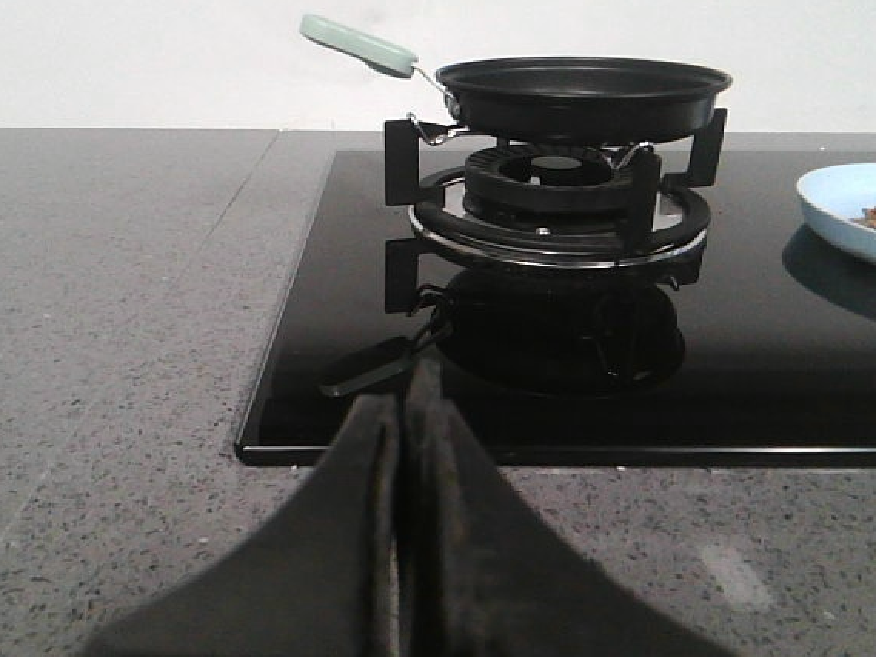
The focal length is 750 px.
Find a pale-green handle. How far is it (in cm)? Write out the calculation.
Location: (359, 43)
Edge pixels: (300, 26), (419, 70)
Apparent span = √((419 - 300)² + (70 - 26)²) = 127 px
Actual span ≈ 6.6 cm
Depth = focal length · actual span / apparent span = 750 · 6.6 / 127 = 39.0 cm
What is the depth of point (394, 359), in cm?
30.7
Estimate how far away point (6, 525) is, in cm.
22.2
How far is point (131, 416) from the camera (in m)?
0.274
